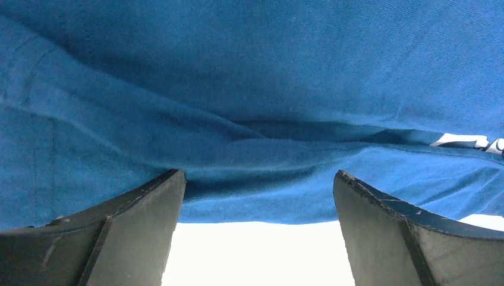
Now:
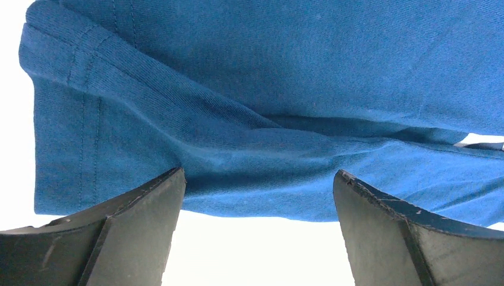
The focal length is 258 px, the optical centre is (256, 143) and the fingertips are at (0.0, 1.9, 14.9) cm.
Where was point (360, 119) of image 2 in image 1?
[338, 123]
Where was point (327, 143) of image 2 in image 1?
[304, 149]
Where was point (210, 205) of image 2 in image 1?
[184, 212]
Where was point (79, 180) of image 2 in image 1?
[34, 197]
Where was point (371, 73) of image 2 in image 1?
[349, 76]
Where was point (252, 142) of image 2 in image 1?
[225, 152]
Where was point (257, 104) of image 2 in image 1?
[229, 110]
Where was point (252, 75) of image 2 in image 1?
[224, 80]
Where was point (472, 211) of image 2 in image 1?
[447, 206]
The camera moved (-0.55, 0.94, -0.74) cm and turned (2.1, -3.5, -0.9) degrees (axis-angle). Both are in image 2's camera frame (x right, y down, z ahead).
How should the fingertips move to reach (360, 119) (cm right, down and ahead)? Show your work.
Match in image 1: (338, 123)
Lens distortion: small
Corrected for the turn = (338, 123) rotated by (-2.1, 3.5, 0.9) degrees = (356, 134)
Disparity in y = 134 - 119 = 15 px
Pixels from centre = 134 - 143 = -9 px
Depth = (focal length × move down - pixels from centre × move ahead) / disparity = (258 × 0.94 - (-9) × (-0.74)) / 15 = (242.52 - 6.66) / 15 = 235.86 / 15 = 15.7 cm
Right of the camera = (x - centre x) × depth / focal length = (360 - 256) × 15.7 / 258 = 6.3 cm
Down from the camera = (y - centre y) × depth / focal length = (119 - 143) × 15.7 / 258 = -1.5 cm
From the fingertips = (right, down, depth) - fingertips = (6.3, -1.5, 15.7) - (0.0, 1.9, 14.9) = (6.3, -3.4, 0.8) cm
Is that point where the fingertips would close? no
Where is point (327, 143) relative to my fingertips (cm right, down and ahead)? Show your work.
Match in image 1: (304, 149)
Lens distortion: small
Corrected for the turn = (304, 149) rotated by (-2.1, 3.5, 0.9) degrees = (320, 160)
Disparity in y = 160 - 143 = 17 px
Pixels from centre = 160 - 143 = 17 px
Depth = (focal length × move down - pixels from centre × move ahead) / disparity = (258 × 0.94 - 17 × (-0.74)) / 17 = (242.52 - (-12.58)) / 17 = 255.1 / 17 = 15.0 cm
Right of the camera = (x - centre x) × depth / focal length = (327 - 256) × 15.0 / 258 = 4.1 cm
Down from the camera = (y - centre y) × depth / focal length = (143 - 143) × 15.0 / 258 = 0.0 cm
From the fingertips = (right, down, depth) - fingertips = (4.1, 0.0, 15.0) - (0.0, 1.9, 14.9) = (4.1, -1.9, 0.1) cm
Is that point where the fingertips would close? no
